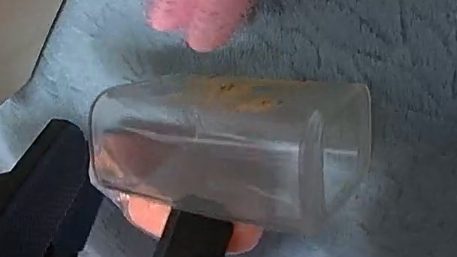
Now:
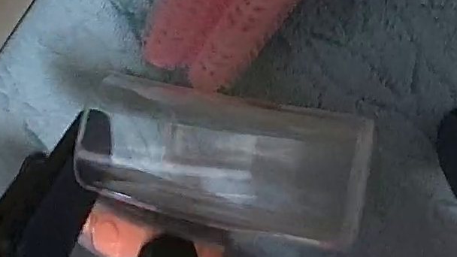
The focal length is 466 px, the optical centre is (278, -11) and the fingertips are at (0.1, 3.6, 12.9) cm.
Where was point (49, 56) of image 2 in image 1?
[85, 39]
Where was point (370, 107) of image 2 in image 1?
[366, 60]
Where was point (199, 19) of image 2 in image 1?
out of view
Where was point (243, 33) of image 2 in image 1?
out of view
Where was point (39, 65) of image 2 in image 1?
[79, 49]
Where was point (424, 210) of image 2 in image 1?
[439, 167]
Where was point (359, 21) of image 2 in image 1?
out of view
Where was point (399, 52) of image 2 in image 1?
[383, 1]
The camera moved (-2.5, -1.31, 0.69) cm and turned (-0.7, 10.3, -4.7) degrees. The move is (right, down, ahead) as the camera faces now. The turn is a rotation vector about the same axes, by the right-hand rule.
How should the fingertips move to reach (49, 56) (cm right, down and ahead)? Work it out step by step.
In image 1: (85, 39)
Lens distortion: too large to triangulate
Depth ≈ 14.6 cm
Right of the camera ≈ -7.9 cm
Down from the camera ≈ 2.3 cm
From the fingertips = (right, down, depth) − fingertips = (-7.9, 2.3, 14.6) − (0.1, 3.6, 12.9) = (-8.0, -1.3, 1.7) cm
Would the fingertips close on that exact spot? no
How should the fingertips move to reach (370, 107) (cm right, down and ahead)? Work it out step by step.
In image 1: (366, 60)
Lens distortion: small
With the camera's turn undone = (366, 60) rotated by (0.7, -10.3, 4.7) degrees = (275, 57)
Parallax in x = 275 − 370 = -95 px
Pixels from centre = 275 − 278 = -3 px
Depth = (focal length × move right − pixels from centre × move ahead) / parallax = (466 × (-2.5) − (-3) × 0.69) / (-95) = (-1165 − (-2.07)) / (-95) = -1162.93 / (-95) = 12.2 cm
Right of the camera = (x − centre x) × depth / focal length = (370 − 278) × 12.2 / 466 = 2.4 cm
Down from the camera = (y − centre y) × depth / focal length = (107 − (-11)) × 12.2 / 466 = 3.1 cm
From the fingertips = (right, down, depth) − fingertips = (2.4, 3.1, 12.2) − (0.1, 3.6, 12.9) = (2.3, -0.5, -0.7) cm
Would the fingertips close on that exact spot? maybe
